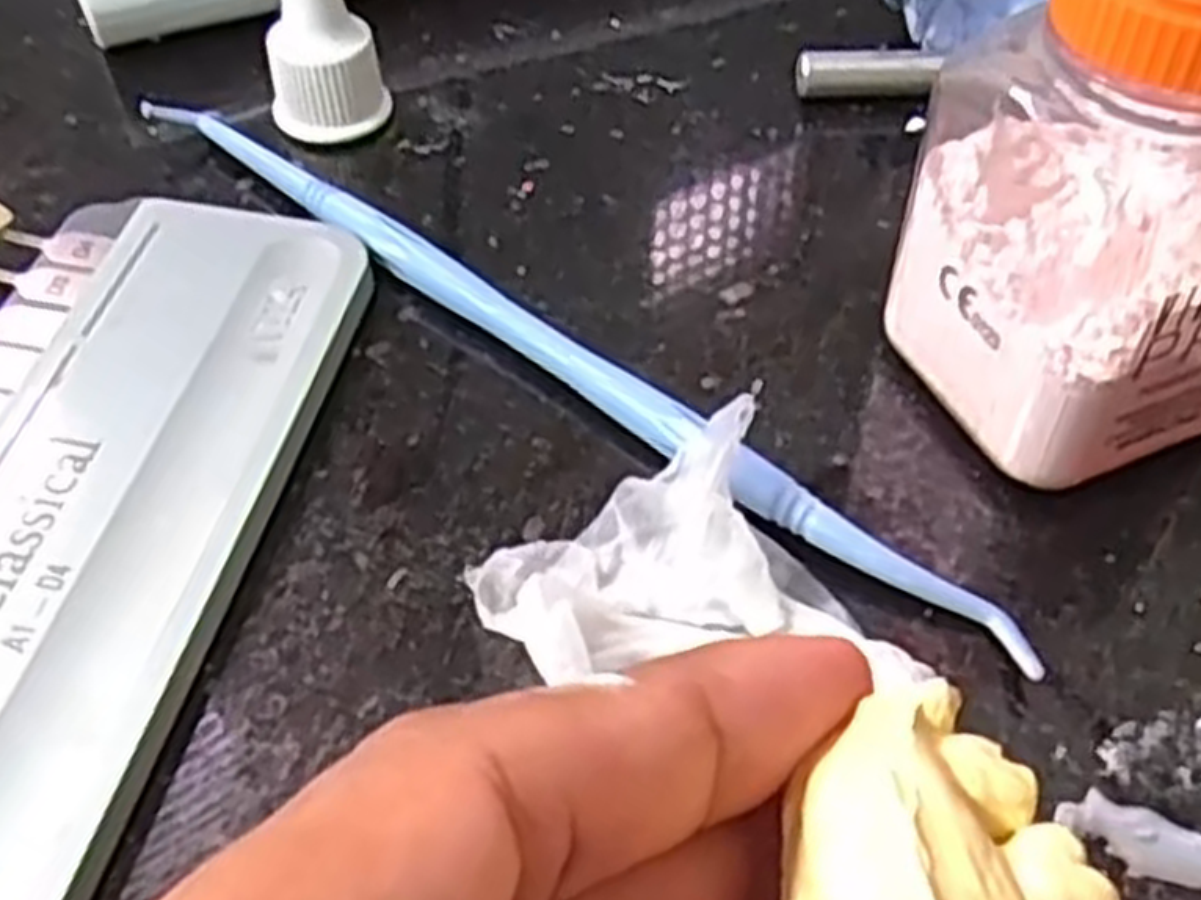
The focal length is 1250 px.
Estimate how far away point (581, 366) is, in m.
0.175
